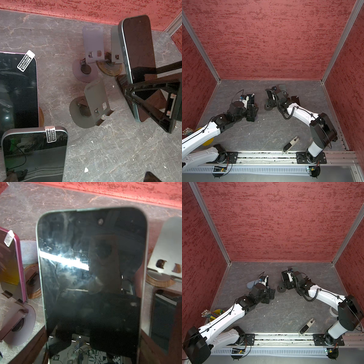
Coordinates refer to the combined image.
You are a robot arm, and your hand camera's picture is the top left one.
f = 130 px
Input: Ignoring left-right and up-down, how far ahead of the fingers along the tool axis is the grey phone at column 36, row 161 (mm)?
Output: Around 51 mm
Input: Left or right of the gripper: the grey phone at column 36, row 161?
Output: Left
